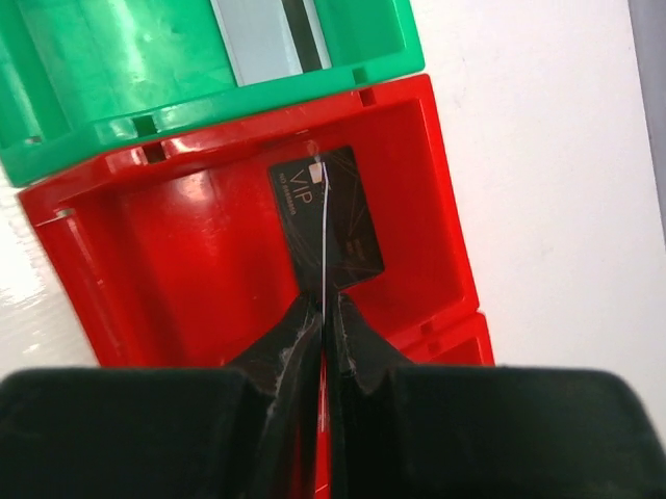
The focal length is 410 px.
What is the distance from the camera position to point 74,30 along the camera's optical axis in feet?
0.634

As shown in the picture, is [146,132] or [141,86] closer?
[146,132]

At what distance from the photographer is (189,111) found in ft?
0.483

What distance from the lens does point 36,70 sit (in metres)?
0.177

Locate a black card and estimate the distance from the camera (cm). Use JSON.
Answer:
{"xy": [349, 235], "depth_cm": 25.7}

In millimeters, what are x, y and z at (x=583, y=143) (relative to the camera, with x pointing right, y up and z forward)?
(214, 87, 342)

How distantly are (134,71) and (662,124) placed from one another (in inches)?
17.71

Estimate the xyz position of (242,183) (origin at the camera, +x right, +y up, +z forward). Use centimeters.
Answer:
(-4.9, 3.6, 23.1)

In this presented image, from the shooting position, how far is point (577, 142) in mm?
338

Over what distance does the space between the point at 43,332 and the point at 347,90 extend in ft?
0.619

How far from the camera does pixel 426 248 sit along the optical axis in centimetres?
21.6

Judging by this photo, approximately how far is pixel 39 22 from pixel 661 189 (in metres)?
0.501

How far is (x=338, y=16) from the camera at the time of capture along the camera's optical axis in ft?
0.698

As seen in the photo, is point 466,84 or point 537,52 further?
point 537,52

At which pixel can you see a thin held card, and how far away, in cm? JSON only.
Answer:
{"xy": [323, 229], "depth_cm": 25.1}

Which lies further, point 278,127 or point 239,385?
point 278,127

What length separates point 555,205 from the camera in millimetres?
335

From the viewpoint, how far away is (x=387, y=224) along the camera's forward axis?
243mm

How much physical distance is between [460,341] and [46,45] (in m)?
0.245
